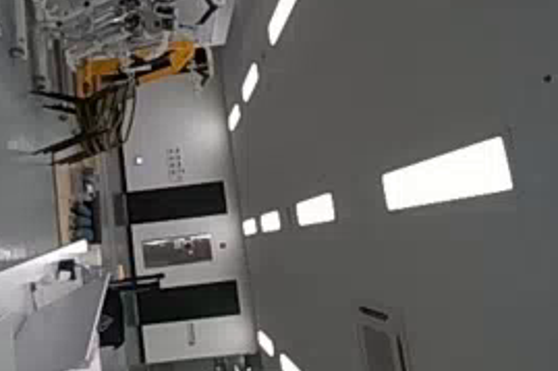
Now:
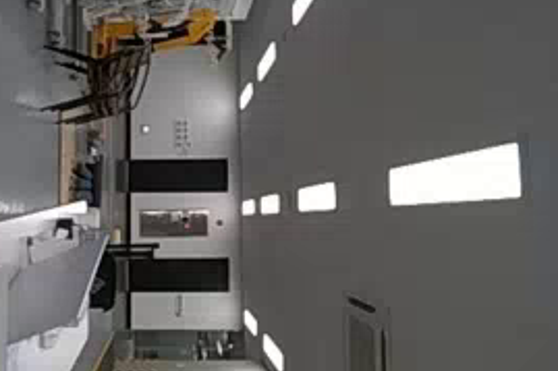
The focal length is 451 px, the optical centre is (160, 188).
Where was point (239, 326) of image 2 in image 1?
[255, 348]
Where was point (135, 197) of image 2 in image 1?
[136, 229]
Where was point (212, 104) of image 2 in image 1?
[202, 129]
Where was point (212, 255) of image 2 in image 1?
[219, 279]
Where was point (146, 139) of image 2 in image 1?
[140, 170]
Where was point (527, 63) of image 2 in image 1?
[499, 59]
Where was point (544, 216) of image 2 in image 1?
[538, 205]
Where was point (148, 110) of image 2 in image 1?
[139, 142]
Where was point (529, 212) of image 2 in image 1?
[524, 203]
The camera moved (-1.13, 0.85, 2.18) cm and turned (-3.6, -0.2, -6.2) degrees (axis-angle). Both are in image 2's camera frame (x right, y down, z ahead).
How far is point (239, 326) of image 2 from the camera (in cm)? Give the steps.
Same point in image 1: (255, 348)
Lens distortion: small
With the camera's turn undone = (255, 348) rotated by (3.6, 0.2, 6.2) degrees = (239, 326)
Shift in x = 239 - 239 = 0 px, too small to triangulate
Depth ~ 817.3 cm
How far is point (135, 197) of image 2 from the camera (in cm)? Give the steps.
Same point in image 1: (136, 229)
Lens distortion: small
With the camera's turn undone = (136, 229) rotated by (3.6, 0.2, 6.2) degrees = (135, 198)
Shift in y = 198 - 197 = 1 px, too small to triangulate
Depth ~ 763.5 cm
